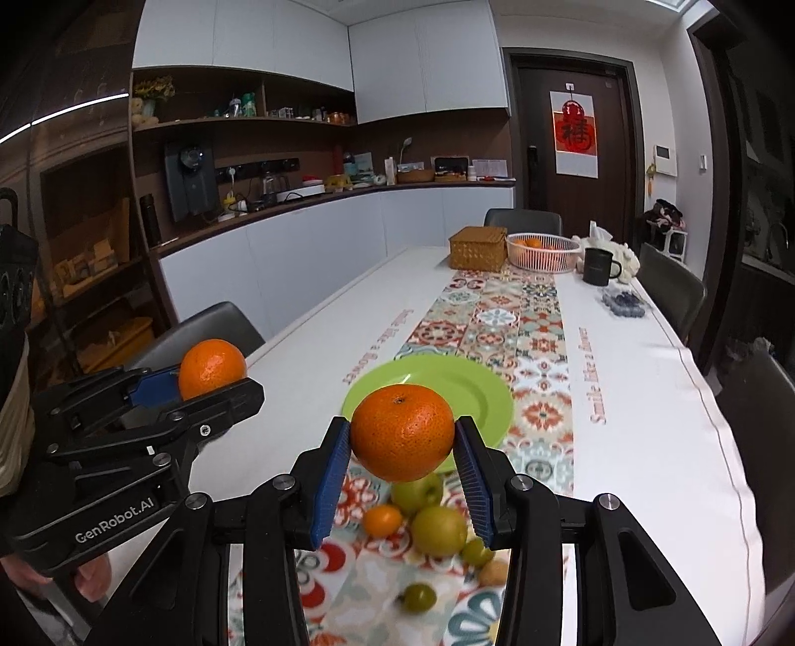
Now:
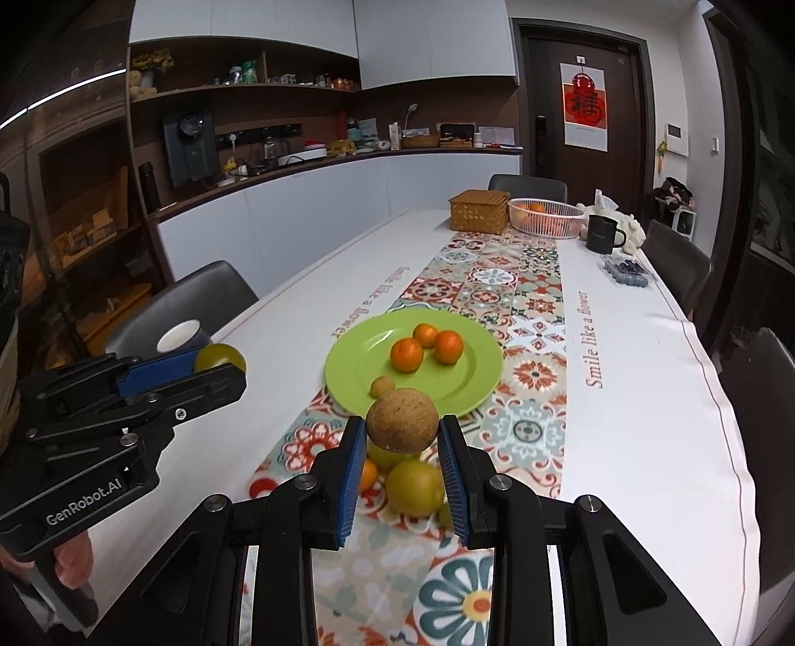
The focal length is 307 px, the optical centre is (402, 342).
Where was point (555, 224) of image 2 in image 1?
[552, 259]
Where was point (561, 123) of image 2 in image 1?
[553, 152]
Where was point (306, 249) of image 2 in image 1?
[305, 287]
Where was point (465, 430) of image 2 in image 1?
hidden
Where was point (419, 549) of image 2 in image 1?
[445, 585]
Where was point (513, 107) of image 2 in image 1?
[505, 138]
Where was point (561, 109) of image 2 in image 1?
[552, 137]
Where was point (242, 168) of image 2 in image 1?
[242, 203]
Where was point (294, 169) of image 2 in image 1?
[293, 206]
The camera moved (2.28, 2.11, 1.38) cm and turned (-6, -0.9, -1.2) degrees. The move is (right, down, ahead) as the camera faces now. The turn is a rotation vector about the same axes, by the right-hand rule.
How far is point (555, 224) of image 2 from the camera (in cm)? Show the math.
In image 1: (552, 259)
Lens distortion: too large to triangulate
Depth ≈ 76.3 cm
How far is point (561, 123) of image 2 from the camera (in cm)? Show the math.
In image 1: (553, 152)
Lens distortion: too large to triangulate
Depth ≈ 157.0 cm
